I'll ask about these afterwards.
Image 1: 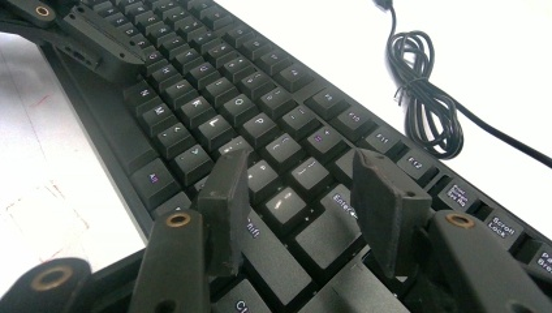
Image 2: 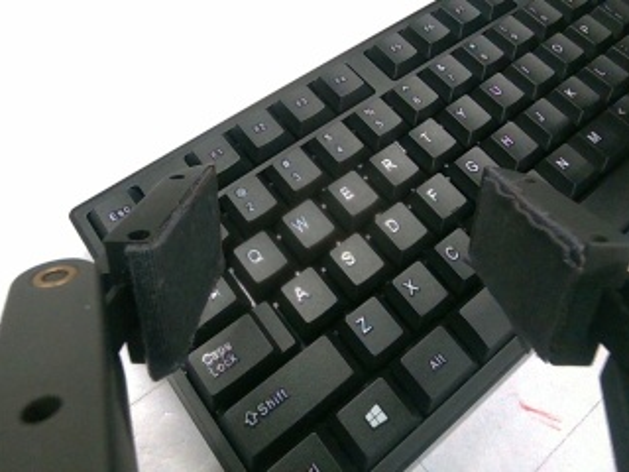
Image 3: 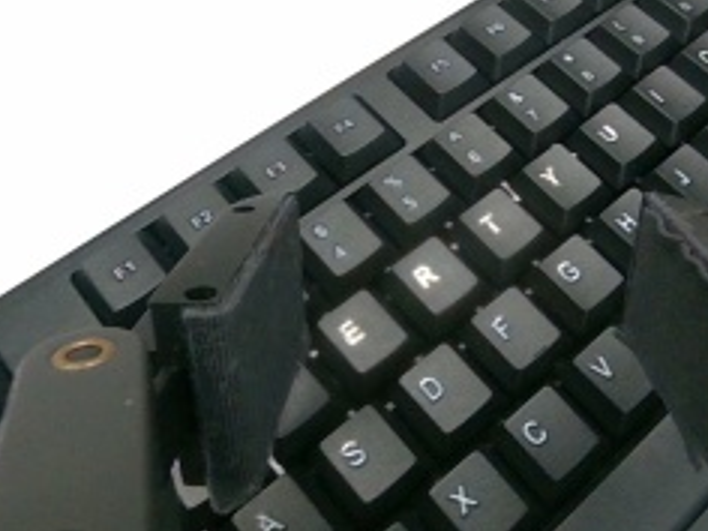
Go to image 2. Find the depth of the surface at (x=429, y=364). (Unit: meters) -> 0.123
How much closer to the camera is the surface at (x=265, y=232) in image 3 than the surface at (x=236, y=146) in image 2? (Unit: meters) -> 0.060
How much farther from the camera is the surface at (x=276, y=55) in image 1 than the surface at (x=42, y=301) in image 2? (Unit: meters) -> 0.112
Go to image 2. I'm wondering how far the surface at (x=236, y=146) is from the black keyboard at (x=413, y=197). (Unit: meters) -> 0.065
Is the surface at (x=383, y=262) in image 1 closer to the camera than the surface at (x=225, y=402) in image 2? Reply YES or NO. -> YES.
